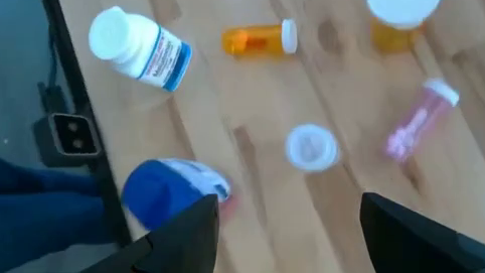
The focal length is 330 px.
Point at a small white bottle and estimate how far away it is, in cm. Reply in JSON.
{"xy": [147, 53], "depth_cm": 25.8}
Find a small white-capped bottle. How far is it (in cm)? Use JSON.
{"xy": [312, 149], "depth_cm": 21.7}
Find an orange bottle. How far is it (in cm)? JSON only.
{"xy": [256, 39], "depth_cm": 28.5}
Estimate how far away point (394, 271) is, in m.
0.08
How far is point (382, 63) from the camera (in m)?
0.26
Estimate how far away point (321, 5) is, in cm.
27.5
